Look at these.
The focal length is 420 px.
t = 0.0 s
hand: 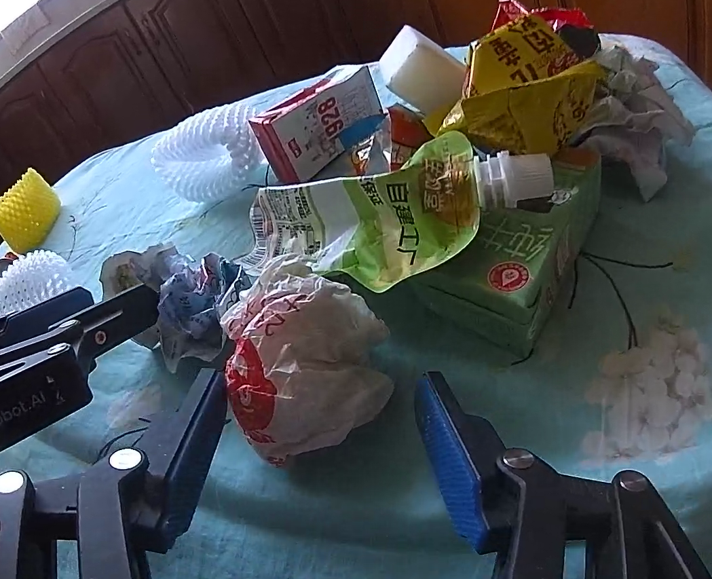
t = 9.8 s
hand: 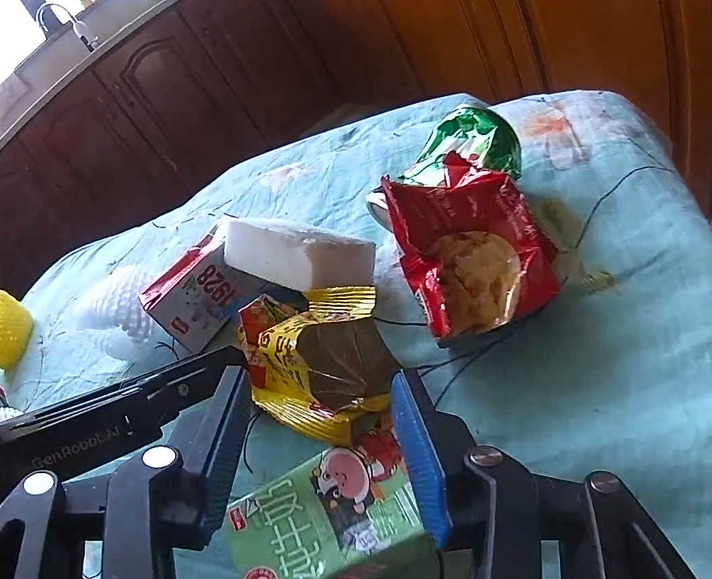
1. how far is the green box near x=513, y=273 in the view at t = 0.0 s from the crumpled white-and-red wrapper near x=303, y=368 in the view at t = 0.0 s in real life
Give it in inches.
2.6
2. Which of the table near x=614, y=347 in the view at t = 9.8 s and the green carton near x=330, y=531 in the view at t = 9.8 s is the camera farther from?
table
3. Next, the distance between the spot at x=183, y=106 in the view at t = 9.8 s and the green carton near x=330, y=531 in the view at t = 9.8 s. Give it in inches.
52.8
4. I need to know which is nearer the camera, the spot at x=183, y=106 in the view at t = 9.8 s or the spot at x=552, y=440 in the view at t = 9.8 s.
spot at x=552, y=440 in the view at t = 9.8 s
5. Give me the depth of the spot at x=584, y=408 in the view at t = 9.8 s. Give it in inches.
5.1
